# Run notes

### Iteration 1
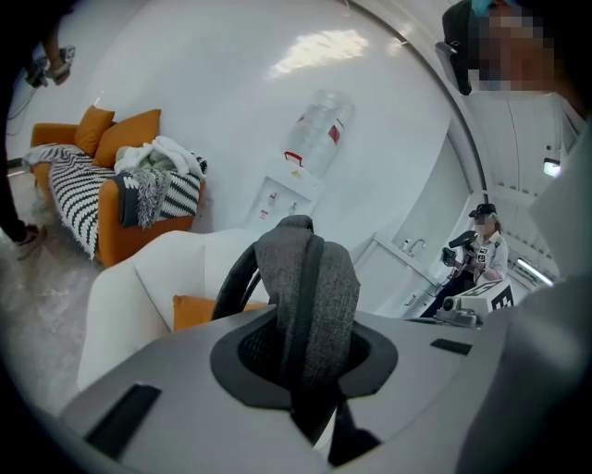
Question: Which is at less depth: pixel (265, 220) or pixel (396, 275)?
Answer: Pixel (265, 220)

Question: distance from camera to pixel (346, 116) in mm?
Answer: ~570 mm


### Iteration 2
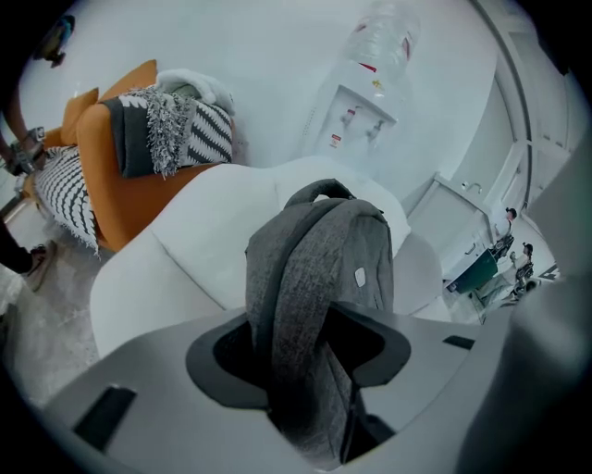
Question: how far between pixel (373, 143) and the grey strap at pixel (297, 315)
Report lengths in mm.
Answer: ~576 mm


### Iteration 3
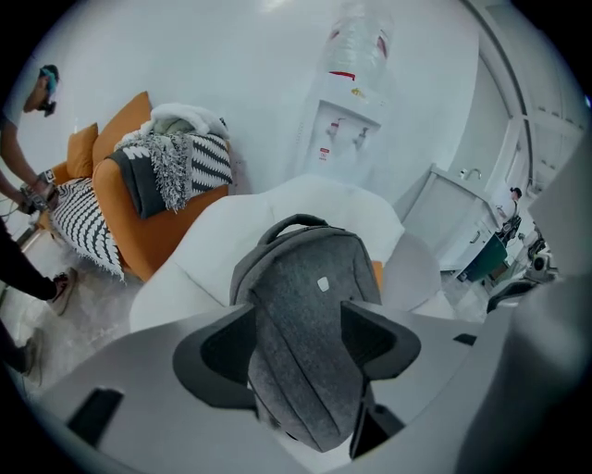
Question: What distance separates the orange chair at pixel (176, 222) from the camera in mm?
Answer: ~303 mm

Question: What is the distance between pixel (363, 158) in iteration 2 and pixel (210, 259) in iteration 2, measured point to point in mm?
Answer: ~561 mm

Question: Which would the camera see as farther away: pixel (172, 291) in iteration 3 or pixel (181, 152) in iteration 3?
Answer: Pixel (181, 152) in iteration 3

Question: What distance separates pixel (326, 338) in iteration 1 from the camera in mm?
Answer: ~66 mm

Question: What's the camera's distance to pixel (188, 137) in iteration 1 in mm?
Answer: ~656 mm

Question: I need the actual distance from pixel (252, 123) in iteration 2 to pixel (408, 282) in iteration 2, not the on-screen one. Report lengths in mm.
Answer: ~923 mm

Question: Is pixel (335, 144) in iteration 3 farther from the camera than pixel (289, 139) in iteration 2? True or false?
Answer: False

